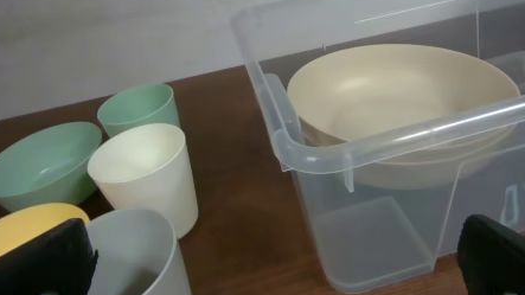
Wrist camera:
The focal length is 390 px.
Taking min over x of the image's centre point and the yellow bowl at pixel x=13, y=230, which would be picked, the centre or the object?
the object
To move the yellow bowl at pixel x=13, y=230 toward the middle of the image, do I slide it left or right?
right
